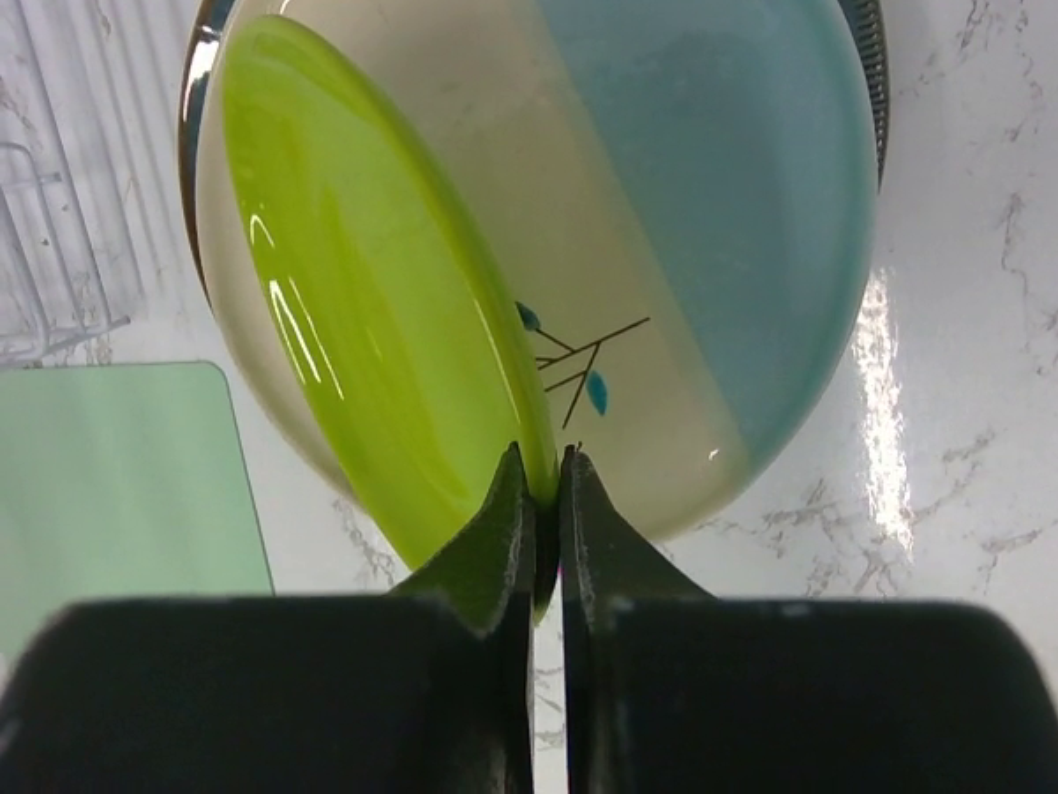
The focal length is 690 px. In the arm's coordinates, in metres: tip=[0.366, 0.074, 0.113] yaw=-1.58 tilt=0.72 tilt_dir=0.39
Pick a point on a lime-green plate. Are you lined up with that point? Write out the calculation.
Lime-green plate: pixel (397, 322)
Going straight down, the gripper lands at: (611, 409)
Error right in the picture ≈ -0.053 m
Error up in the picture ≈ 0.027 m
Picture right, in the arm's axes = (cos(yaw), sin(yaw)) = (cos(-1.58), sin(-1.58)) = (-0.009, -1.000)
Picture up, in the arm's axes = (-sin(yaw), cos(yaw)) = (1.000, -0.009)
Move = error right × picture right + error up × picture up = -0.053 × (-0.009, -1.000) + 0.027 × (1.000, -0.009) = (0.027, 0.053) m
Target = tip + move = (0.366, 0.074) + (0.027, 0.053) = (0.393, 0.127) m
Length of the move = √(0.027² + 0.053²) = 0.059 m
Lined up (within 0.02 m)? 0.059 ≥ 0.02, so no
